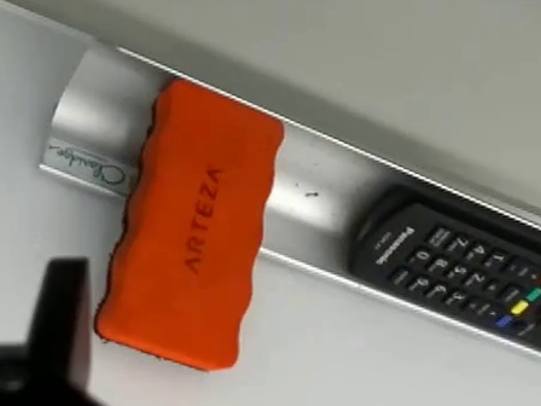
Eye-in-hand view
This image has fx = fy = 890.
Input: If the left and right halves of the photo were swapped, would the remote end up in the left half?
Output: yes
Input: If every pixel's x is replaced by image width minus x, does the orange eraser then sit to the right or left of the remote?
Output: right
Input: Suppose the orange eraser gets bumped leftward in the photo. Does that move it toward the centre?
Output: no
